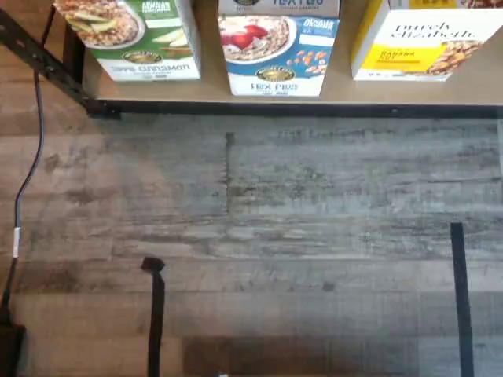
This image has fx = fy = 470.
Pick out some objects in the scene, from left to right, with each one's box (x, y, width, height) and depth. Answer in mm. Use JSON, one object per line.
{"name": "black power adapter", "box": [0, 5, 55, 372], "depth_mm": 716}
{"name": "green white oatmeal box", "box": [55, 0, 146, 82], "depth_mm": 554}
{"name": "black tape strip", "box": [141, 258, 24, 119], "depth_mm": 733}
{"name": "blue white oatmeal box", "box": [218, 0, 121, 97], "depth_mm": 544}
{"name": "yellow white cereal box", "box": [351, 0, 152, 81], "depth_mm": 539}
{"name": "black tape strip", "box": [450, 223, 25, 154], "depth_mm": 718}

